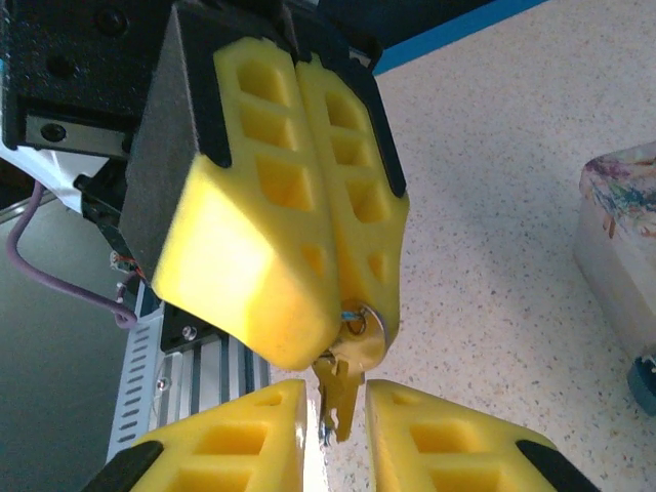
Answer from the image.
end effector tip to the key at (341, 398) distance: 14 mm
